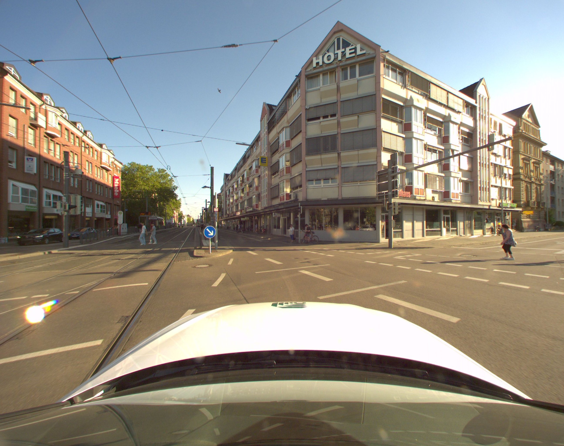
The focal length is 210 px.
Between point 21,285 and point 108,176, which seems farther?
point 108,176

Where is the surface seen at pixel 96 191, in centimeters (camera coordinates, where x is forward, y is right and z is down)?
(4094, -3673, -580)

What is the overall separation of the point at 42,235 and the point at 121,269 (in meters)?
20.2

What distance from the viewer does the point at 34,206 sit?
24.1 m

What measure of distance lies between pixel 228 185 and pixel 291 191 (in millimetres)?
47802

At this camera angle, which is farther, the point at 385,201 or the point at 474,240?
the point at 474,240

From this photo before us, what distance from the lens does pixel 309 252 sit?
1143cm

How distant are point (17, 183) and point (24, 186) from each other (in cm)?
85

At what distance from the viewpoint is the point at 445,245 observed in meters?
16.1

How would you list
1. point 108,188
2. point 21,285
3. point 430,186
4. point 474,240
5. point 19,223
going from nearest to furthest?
point 21,285
point 474,240
point 430,186
point 19,223
point 108,188

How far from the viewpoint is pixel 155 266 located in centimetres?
768

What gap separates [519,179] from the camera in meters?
34.1

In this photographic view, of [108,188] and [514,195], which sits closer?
[514,195]

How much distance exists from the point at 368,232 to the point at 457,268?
11645 mm

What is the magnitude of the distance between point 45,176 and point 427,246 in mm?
43808

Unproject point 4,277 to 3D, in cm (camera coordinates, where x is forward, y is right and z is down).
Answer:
(625, -834, 164)

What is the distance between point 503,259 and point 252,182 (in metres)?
36.7

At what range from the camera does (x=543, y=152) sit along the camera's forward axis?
143ft

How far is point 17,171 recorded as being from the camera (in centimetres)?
2261

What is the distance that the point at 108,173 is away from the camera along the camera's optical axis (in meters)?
47.4

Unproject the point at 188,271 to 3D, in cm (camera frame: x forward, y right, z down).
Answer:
(677, -313, 159)

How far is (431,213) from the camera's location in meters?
28.6

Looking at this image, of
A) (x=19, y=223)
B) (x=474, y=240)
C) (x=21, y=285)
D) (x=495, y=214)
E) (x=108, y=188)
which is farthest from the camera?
(x=108, y=188)
